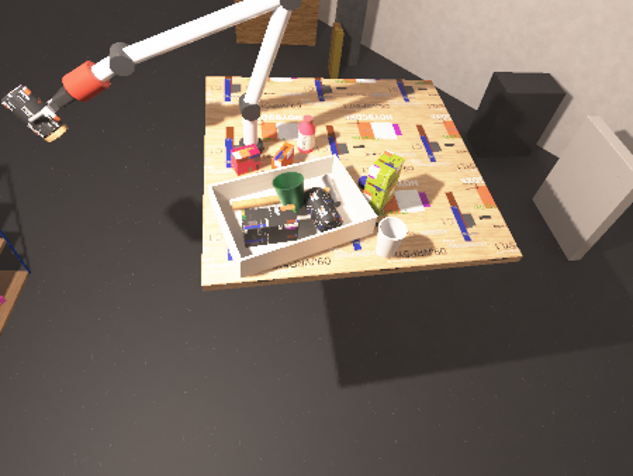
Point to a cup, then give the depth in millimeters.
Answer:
[290, 195], 1188 millimeters

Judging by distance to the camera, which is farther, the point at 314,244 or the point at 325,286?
the point at 325,286

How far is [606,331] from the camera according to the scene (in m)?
2.191

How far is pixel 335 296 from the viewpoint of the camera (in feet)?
7.212

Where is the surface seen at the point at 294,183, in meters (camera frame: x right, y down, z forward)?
(-0.060, -0.152, 1.250)

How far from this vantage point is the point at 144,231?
2.339m

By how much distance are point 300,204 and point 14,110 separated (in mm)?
718

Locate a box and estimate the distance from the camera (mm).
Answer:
(269, 226), 1148 mm

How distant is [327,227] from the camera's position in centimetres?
119.9

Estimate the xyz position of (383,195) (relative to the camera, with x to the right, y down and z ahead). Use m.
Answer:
(0.186, -0.120, 1.231)

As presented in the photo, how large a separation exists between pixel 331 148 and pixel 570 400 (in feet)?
5.171

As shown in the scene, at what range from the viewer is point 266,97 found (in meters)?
1.590

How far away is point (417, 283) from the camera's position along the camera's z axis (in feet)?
7.467

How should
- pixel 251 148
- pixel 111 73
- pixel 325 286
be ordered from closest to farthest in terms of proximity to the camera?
pixel 111 73 < pixel 251 148 < pixel 325 286

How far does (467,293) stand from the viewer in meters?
2.263

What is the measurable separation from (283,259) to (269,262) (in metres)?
0.039

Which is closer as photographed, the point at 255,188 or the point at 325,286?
the point at 255,188

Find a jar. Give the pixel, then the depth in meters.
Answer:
(30,107), 1.130 meters

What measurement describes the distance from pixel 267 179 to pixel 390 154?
35.5 centimetres

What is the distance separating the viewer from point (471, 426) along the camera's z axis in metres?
1.881
